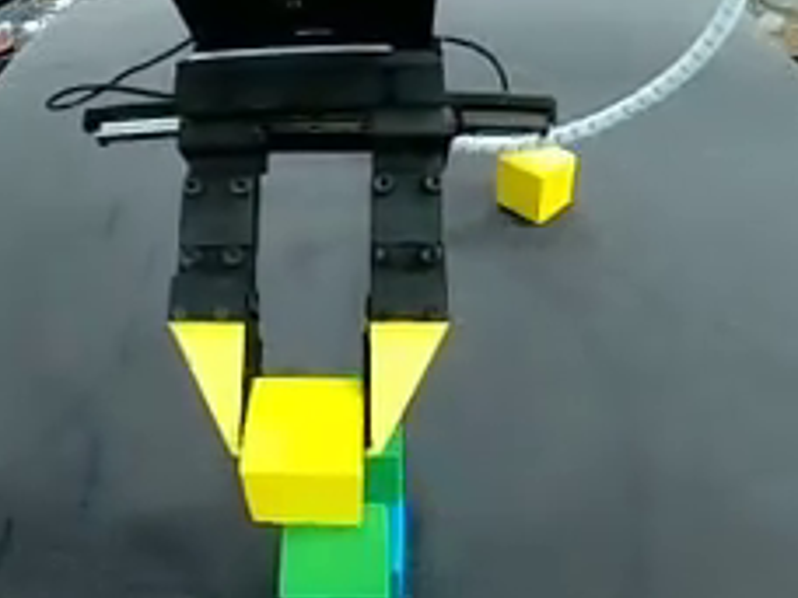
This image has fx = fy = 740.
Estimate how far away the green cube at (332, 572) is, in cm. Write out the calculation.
Physical size ≈ 3.0 cm
Edge pixels: (280, 575), (388, 569)
Size in the image = √((388 − 280)² + (575 − 569)²) = 108 px
Depth = focal length × physical size ÷ size in the image = 740 × 3.0 ÷ 108 = 20.6 cm
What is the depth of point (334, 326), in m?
0.338
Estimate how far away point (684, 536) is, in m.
0.255
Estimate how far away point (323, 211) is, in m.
0.392
